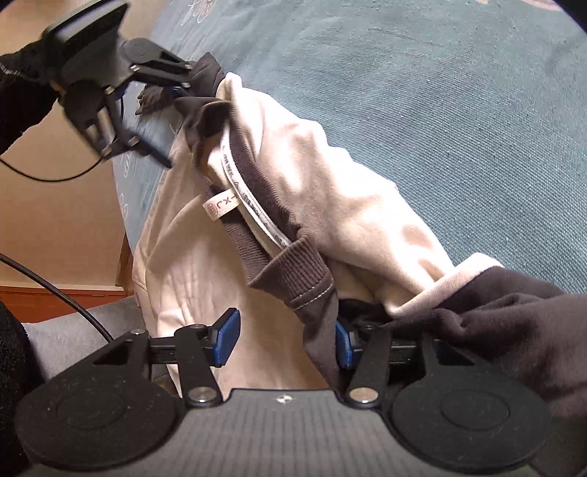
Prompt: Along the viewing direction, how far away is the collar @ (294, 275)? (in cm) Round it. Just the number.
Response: 13

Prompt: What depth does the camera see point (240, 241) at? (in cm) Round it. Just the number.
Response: 18

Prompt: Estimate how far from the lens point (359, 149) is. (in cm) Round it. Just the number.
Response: 15

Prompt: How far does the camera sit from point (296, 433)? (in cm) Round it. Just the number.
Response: 5

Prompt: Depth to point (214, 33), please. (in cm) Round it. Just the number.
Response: 31

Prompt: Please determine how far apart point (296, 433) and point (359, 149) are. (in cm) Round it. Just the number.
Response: 15

